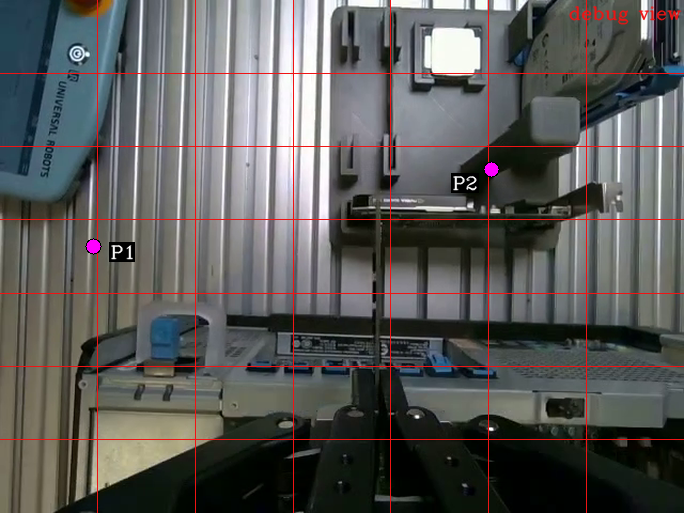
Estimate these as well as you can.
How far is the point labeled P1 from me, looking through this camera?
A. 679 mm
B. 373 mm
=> B.
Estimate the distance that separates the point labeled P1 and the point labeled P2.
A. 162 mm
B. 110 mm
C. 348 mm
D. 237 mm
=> C.
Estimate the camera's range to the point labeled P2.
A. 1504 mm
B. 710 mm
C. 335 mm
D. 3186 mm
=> C.
